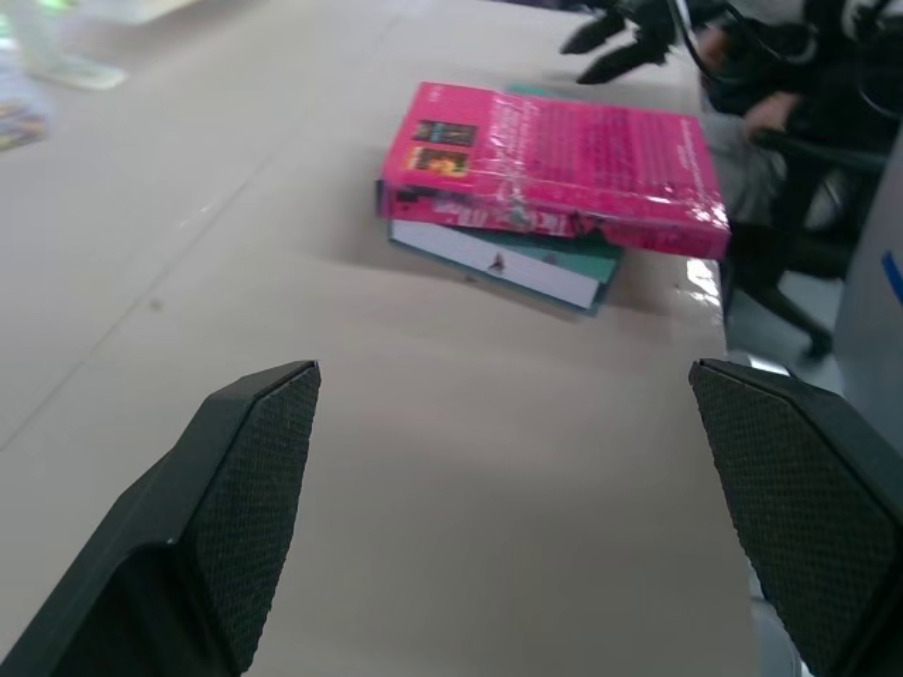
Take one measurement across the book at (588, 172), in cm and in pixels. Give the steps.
Physical size ≈ 21.8 cm
Opposite edges: (391, 148), (717, 188)
Size in the image = √((717 - 391)² + (188 - 148)²) = 328 px
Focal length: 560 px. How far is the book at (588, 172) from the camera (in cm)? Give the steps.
Depth = focal length × physical size / size in the image = 560 × 21.8 / 328 = 37.2 cm
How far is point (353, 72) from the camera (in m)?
0.550
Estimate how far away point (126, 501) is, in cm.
6.2
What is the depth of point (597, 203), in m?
0.346
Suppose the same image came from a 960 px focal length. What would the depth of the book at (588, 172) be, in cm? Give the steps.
Depth = focal length × physical size / size in the image = 960 × 21.8 / 328 = 63.8 cm
